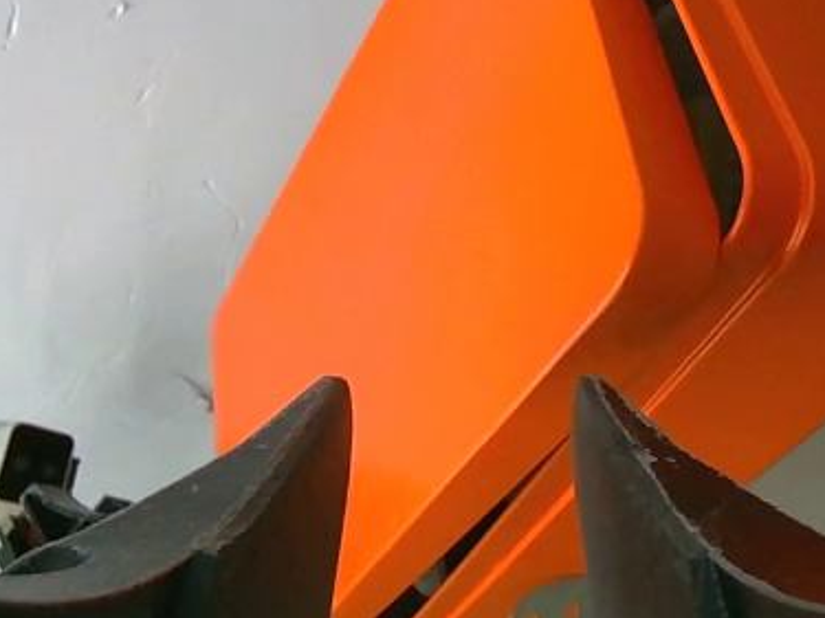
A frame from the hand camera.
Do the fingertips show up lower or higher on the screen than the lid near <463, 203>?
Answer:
lower
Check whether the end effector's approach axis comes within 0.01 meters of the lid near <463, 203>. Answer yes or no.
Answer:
no
